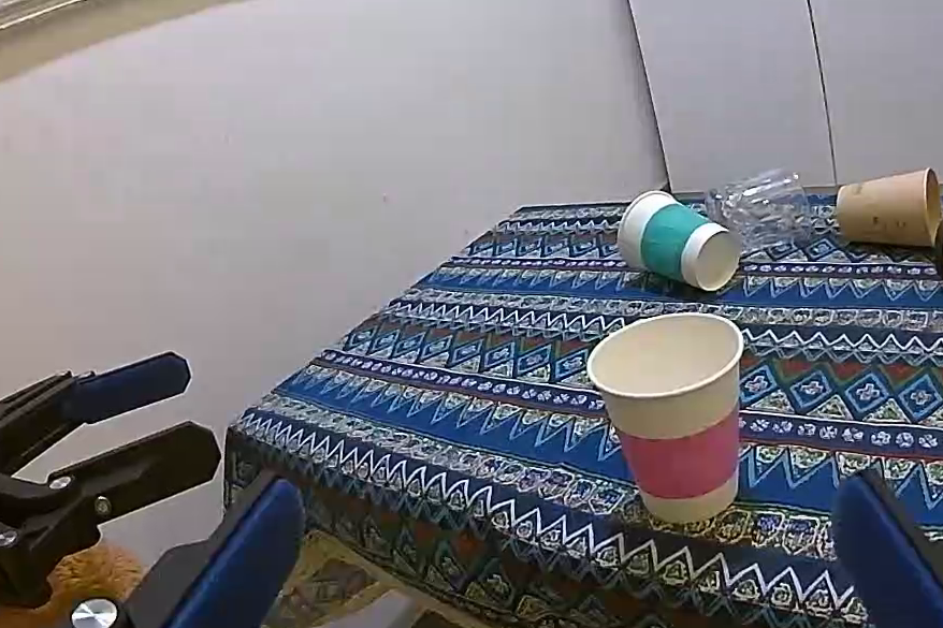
Prompt: Would choosing the brown cup seen at (889, 208) be an error if the request was for whichever of the brown cup seen at (889, 208) and the pink-banded paper cup seen at (656, 407) is further left in the image?
Response: yes

Prompt: To slide the brown cup seen at (889, 208) to the nearest side edge of the photo, which way should it move, left or right?
Response: right

Prompt: Suppose the gripper picks items starting from the bottom of the frame and working up. Which of the pink-banded paper cup seen at (656, 407) or the brown cup seen at (889, 208) does it pick first?
Response: the pink-banded paper cup

